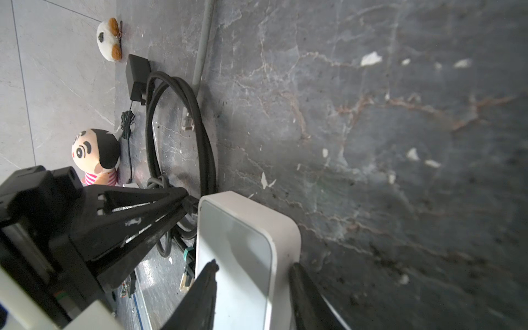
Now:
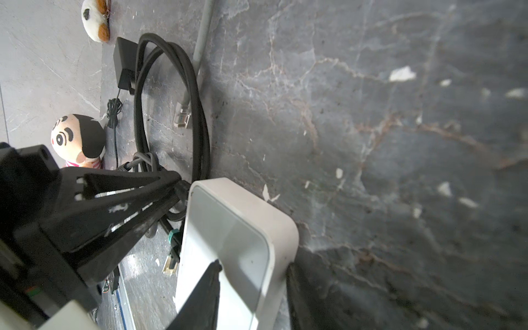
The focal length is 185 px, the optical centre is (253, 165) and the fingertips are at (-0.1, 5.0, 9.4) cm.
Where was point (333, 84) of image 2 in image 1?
[315, 74]
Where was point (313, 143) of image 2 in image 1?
[302, 129]
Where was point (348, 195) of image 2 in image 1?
[333, 171]
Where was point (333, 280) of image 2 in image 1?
[326, 252]
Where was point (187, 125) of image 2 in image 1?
[193, 127]
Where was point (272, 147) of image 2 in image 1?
[267, 137]
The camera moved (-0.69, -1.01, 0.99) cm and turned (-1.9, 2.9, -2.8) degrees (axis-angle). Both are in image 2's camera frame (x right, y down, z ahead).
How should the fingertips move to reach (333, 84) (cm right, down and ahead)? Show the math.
Same point in image 1: (315, 74)
Lens distortion: small
Corrected for the turn = (315, 74) rotated by (1.9, -2.9, 2.8) degrees = (310, 71)
Shift in x = 310 - 333 = -23 px
Pixels from centre = 310 - 253 = 57 px
Depth = (focal length × move right - pixels from centre × move ahead) / shift = (185 × (-0.69) - 57 × 0.99) / (-23) = (-127.65 - 56.43) / (-23) = -184.08 / (-23) = 8.0 cm
Right of the camera ≈ 3.5 cm
Down from the camera ≈ -3.3 cm
Offset = (right, down, depth) - fingertips = (3.5, -3.3, 8.0) - (-0.1, 5.0, 9.4) = (3.6, -8.3, -1.4) cm
Between the fingers? no
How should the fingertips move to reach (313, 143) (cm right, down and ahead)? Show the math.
Same point in image 1: (302, 129)
Lens distortion: small
Corrected for the turn = (302, 129) rotated by (1.9, -2.9, 2.8) degrees = (294, 125)
Shift in x = 294 - 313 = -19 px
Pixels from centre = 294 - 253 = 41 px
Depth = (focal length × move right - pixels from centre × move ahead) / shift = (185 × (-0.69) - 41 × 0.99) / (-19) = (-127.65 - 40.59) / (-19) = -168.24 / (-19) = 8.9 cm
Right of the camera = (x - centre x) × depth / focal length = (313 - 253) × 8.9 / 185 = 2.9 cm
Down from the camera = (y - centre y) × depth / focal length = (143 - 165) × 8.9 / 185 = -1.1 cm
Offset = (right, down, depth) - fingertips = (2.9, -1.1, 8.9) - (-0.1, 5.0, 9.4) = (3.0, -6.1, -0.5) cm
Between the fingers? no
